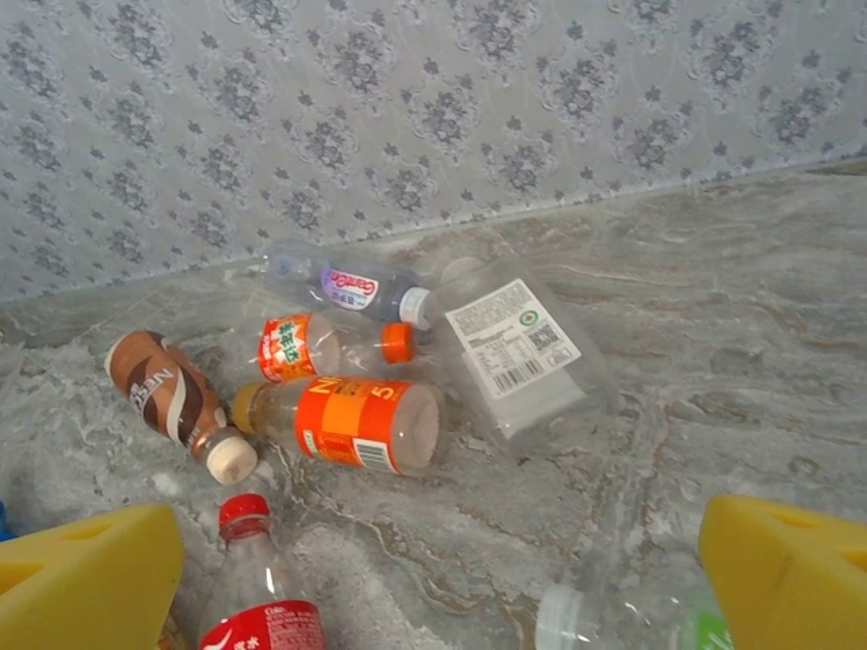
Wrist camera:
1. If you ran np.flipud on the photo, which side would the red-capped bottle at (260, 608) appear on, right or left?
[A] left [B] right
A
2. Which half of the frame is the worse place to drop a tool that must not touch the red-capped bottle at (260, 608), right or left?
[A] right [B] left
B
